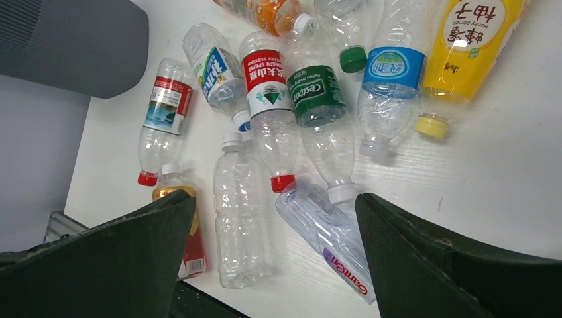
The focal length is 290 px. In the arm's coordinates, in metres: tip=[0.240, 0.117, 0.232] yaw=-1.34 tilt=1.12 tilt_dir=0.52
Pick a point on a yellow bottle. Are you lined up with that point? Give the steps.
Yellow bottle: at (480, 21)
Where the gripper would land if it went straight down: (373, 200)
Error right in the image ≈ 0.118 m
Error up in the image ≈ 0.161 m
Image right, in the arm's axes = (cos(yaw), sin(yaw)) = (cos(-1.34), sin(-1.34)) = (0.229, -0.973)
Image up, in the arm's axes = (-sin(yaw), cos(yaw)) = (0.973, 0.229)
Move = error right × image right + error up × image up = 0.118 × (0.229, -0.973) + 0.161 × (0.973, 0.229) = (0.184, -0.078) m
Goal = tip + move = (0.240, 0.117) + (0.184, -0.078) = (0.424, 0.039) m
Distance to move = √(0.184² + (-0.078)²) = 0.200 m
Lined up (within 0.02 m)? 0.200 ≥ 0.02, so no
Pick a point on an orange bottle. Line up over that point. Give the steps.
Orange bottle: at (272, 13)
Where the gripper would land if it went straight down: (373, 200)
Error right in the image ≈ -0.109 m
Error up in the image ≈ 0.252 m
Image right, in the arm's axes = (cos(yaw), sin(yaw)) = (cos(-1.34), sin(-1.34)) = (0.229, -0.973)
Image up, in the arm's axes = (-sin(yaw), cos(yaw)) = (0.973, 0.229)
Move = error right × image right + error up × image up = -0.109 × (0.229, -0.973) + 0.252 × (0.973, 0.229) = (0.220, 0.164) m
Goal = tip + move = (0.240, 0.117) + (0.220, 0.164) = (0.460, 0.281) m
Distance to move = √(0.220² + 0.164²) = 0.274 m
Lined up before the move (within 0.02 m)? 0.274 ≥ 0.02, so no
